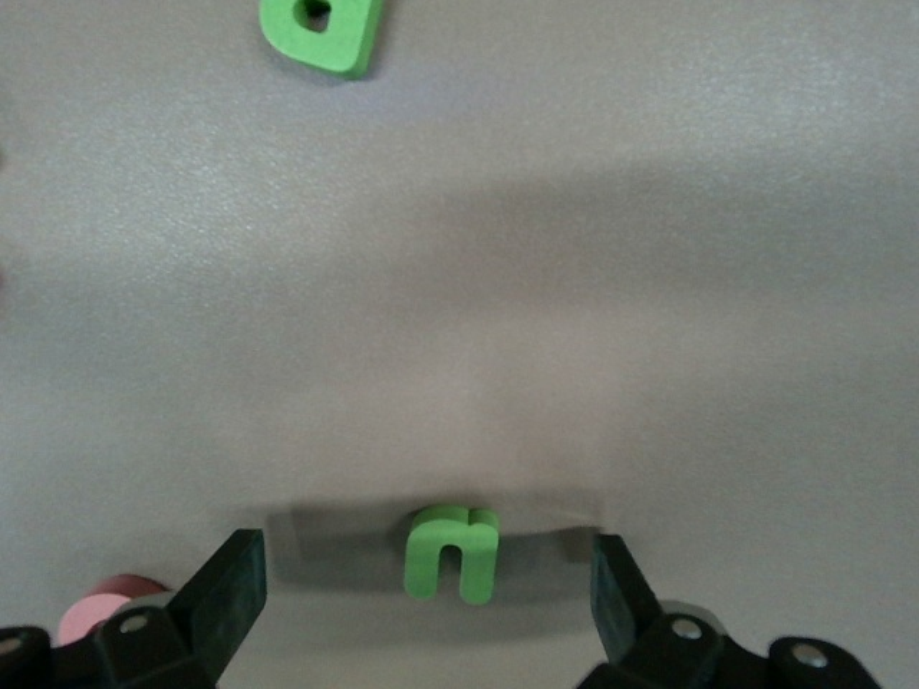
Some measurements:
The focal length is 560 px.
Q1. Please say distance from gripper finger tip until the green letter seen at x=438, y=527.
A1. 2.9 centimetres away.

